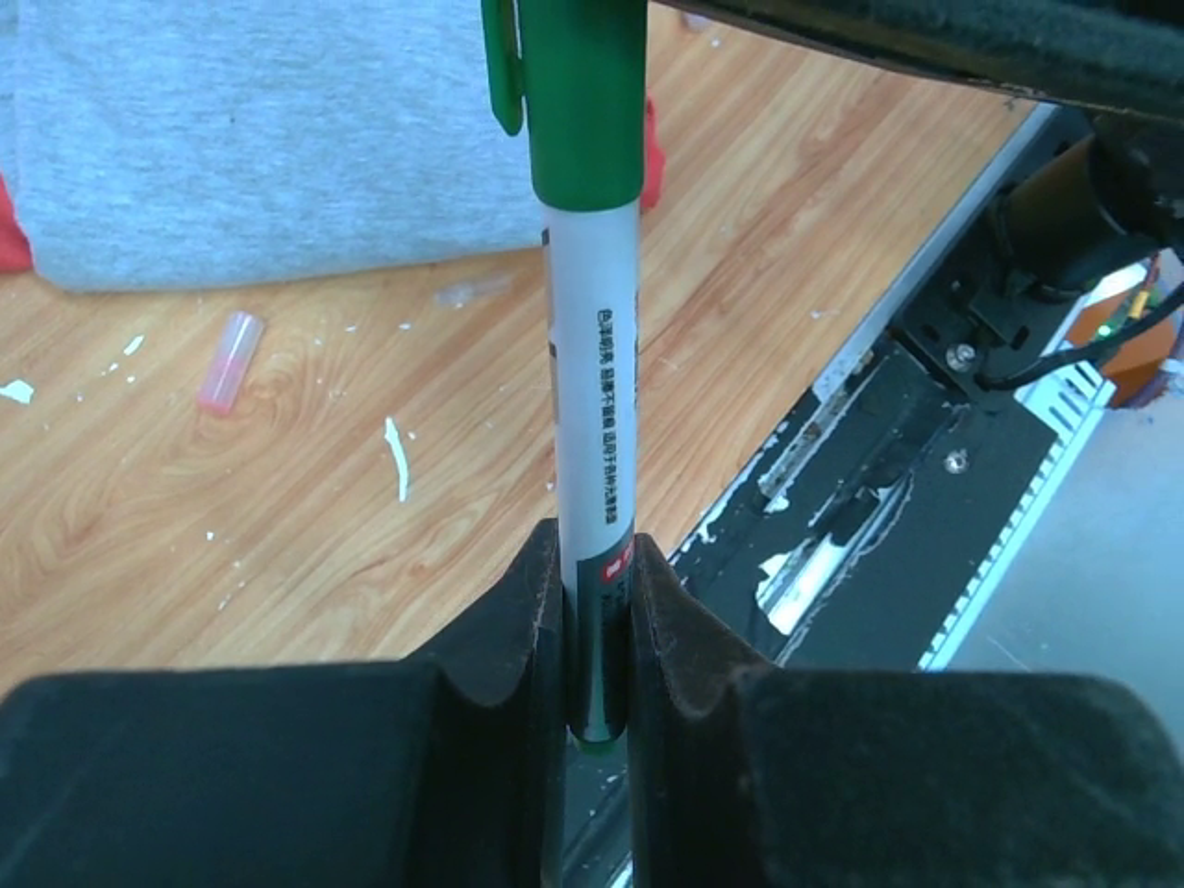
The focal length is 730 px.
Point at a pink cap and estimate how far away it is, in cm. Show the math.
Position in the image: (230, 359)
Edges: (210, 412), (250, 314)
Span in pixels = √((250 - 210)² + (412 - 314)²) = 106 px
True span ≈ 4.0 cm
Distance = focal length × true span / span in pixels = 730 × 4.0 / 106 = 27.5 cm
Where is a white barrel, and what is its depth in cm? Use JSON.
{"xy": [592, 370], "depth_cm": 8.7}
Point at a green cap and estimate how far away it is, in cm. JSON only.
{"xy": [589, 93], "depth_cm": 7.1}
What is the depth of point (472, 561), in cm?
28.6
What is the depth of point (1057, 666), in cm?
33.8
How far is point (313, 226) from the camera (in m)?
0.266
